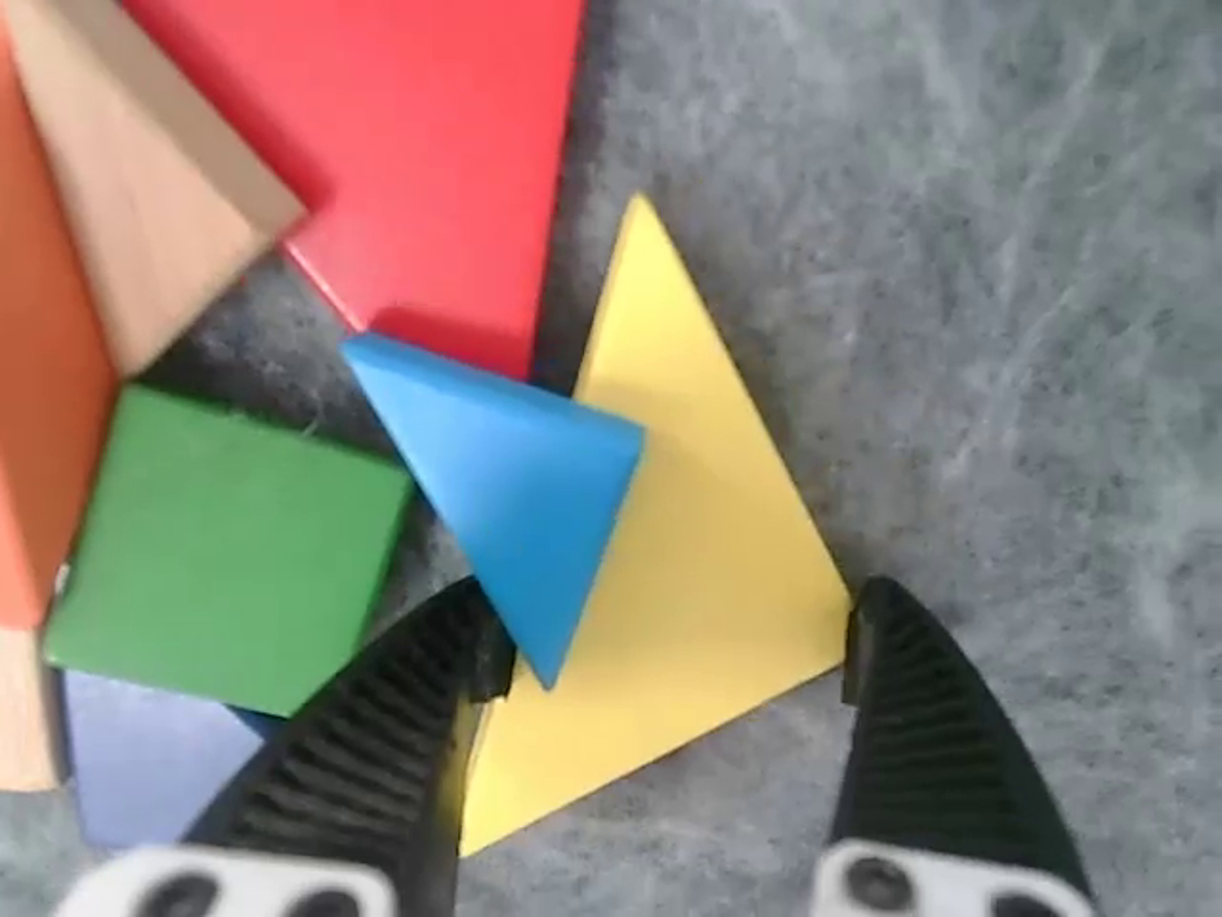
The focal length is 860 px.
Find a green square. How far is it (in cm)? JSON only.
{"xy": [226, 549], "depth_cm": 11.0}
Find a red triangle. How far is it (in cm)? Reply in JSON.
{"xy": [413, 146], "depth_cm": 9.6}
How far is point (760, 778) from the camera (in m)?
0.134
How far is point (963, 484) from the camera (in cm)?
11.6
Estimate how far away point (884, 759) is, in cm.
8.9
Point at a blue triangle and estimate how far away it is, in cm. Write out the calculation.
Pixel: (514, 480)
Edges: (442, 518), (609, 415)
Apparent size = √((609 - 442)² + (518 - 415)²) = 196 px
Physical size ≈ 2.3 cm
Distance from the camera = focal length × physical size / apparent size = 860 × 2.3 / 196 = 10.1 cm
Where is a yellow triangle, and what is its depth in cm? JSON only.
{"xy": [669, 574], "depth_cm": 11.3}
